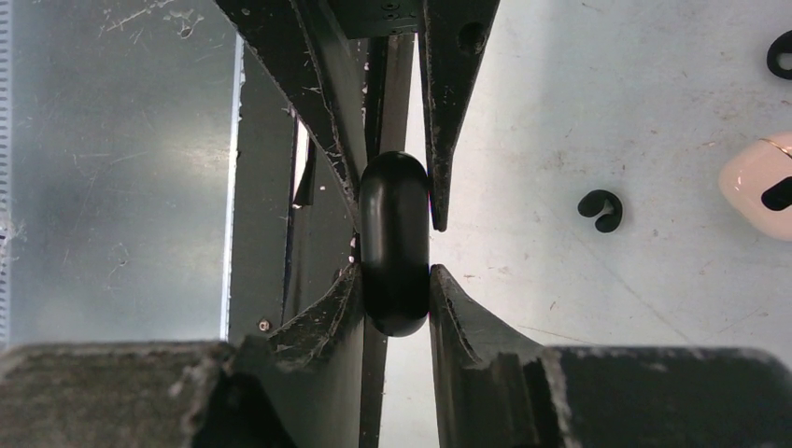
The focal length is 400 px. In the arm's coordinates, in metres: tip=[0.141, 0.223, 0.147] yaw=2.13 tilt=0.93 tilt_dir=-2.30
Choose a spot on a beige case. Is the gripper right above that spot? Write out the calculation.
Beige case: pixel (755, 172)
Where the gripper would land: (397, 272)
Gap right in the picture: about 0.152 m
Gap up in the picture: about 0.043 m
Picture right, in the arm's axes = (cos(yaw), sin(yaw)) = (cos(2.13), sin(2.13)) = (-0.531, 0.848)
Picture up, in the arm's axes = (-sin(yaw), cos(yaw)) = (-0.848, -0.531)
Move = gap right * picture right + gap up * picture up = 0.152 * (-0.531, 0.848) + 0.043 * (-0.848, -0.531) = (-0.117, 0.106) m
Target = tip + move = (0.141, 0.223) + (-0.117, 0.106) = (0.024, 0.329) m
Length of the move = sqrt((-0.117)^2 + 0.106^2) = 0.158 m
Lined up (within 0.02 m)? 0.158 >= 0.02, so no
